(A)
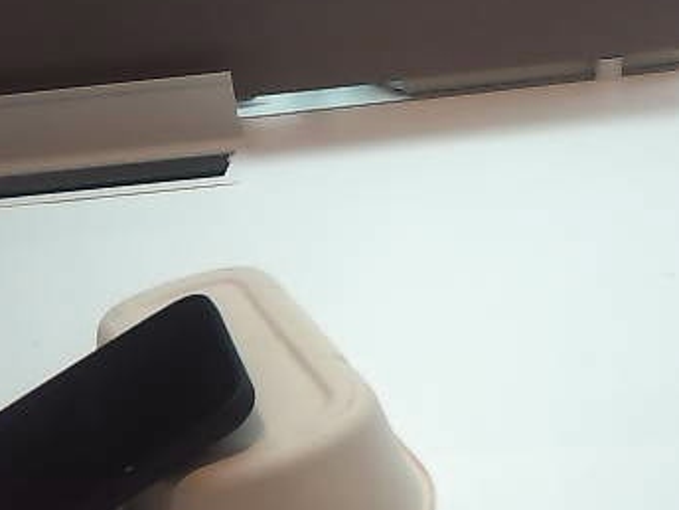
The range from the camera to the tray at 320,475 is 30.6 cm.
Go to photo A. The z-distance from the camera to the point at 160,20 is 75.1 cm.
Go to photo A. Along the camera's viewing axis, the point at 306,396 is 33.0 cm out.
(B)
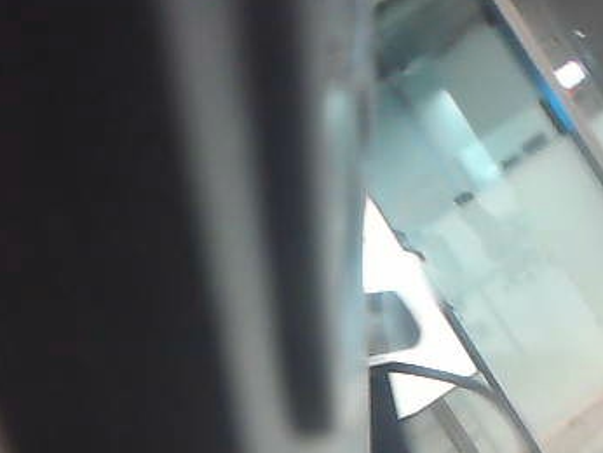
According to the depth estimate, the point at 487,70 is 338.7 cm from the camera.
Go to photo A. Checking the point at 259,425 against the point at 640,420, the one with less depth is the point at 259,425.
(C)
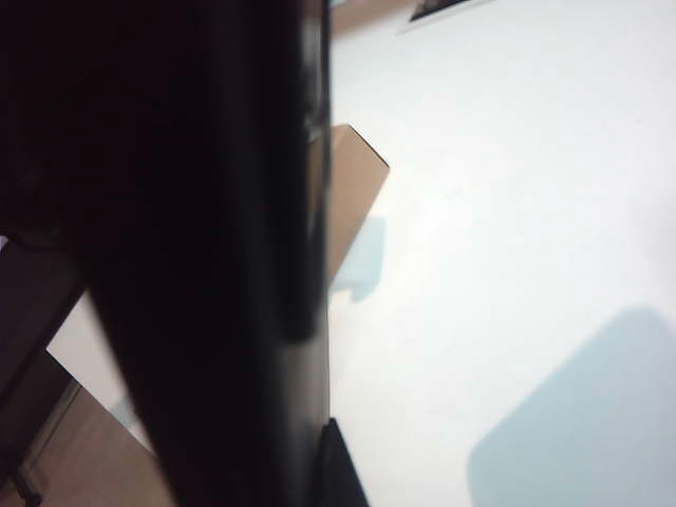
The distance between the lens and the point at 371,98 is 57.9 cm.
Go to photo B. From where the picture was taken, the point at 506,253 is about 326.5 cm away.
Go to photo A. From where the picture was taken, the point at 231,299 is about 40.2 cm away.
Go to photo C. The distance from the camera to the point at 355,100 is 60.3 cm.
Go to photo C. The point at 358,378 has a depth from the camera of 34.9 cm.
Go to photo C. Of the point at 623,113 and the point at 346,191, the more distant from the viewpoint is the point at 346,191.
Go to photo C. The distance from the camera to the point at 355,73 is 64.8 cm.
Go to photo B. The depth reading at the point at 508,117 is 334.7 cm.
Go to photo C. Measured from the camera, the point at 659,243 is 26.3 cm away.
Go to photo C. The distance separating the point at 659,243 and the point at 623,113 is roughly 11.1 cm.
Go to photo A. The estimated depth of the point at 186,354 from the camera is 32.7 cm.
